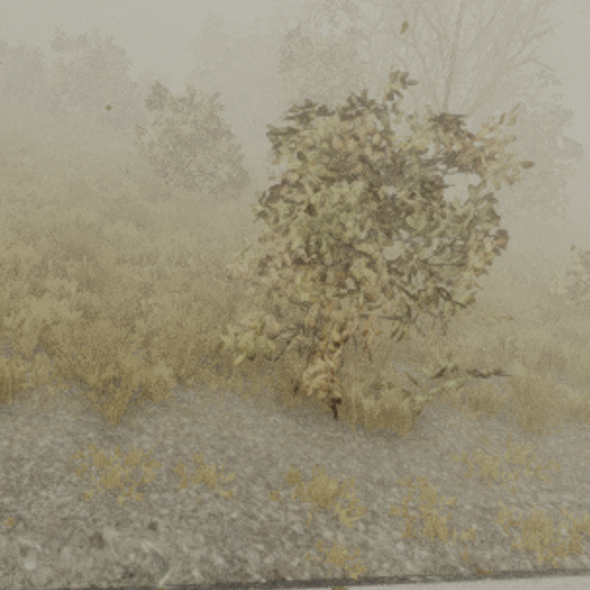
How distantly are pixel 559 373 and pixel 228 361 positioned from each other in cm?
488

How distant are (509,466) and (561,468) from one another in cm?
58

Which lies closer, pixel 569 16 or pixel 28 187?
pixel 28 187

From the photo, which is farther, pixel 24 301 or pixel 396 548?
pixel 24 301

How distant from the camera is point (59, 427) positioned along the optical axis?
521 centimetres

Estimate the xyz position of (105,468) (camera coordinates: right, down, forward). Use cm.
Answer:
(-141, 125, 469)

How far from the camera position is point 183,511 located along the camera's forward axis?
15.2 ft

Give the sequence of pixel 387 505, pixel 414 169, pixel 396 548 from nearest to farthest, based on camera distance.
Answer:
pixel 396 548 → pixel 387 505 → pixel 414 169

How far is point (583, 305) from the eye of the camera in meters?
11.2

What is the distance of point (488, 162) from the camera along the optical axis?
586 centimetres

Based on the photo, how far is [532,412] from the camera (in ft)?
22.6

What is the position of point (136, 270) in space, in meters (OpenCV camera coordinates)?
(-2.31, -0.39, 8.90)

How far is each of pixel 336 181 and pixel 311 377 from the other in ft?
6.24

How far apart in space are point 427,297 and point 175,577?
10.8ft

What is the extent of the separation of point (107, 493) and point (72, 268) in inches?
174

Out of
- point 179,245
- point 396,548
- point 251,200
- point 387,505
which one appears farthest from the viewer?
point 251,200

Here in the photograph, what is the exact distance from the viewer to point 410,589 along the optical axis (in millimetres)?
4227

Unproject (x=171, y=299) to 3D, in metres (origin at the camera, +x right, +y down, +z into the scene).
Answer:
(-1.58, 0.03, 7.86)

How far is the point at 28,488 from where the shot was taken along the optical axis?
4493mm

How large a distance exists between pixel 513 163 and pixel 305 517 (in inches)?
154

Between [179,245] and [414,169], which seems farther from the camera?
[179,245]

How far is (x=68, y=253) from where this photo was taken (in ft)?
28.9
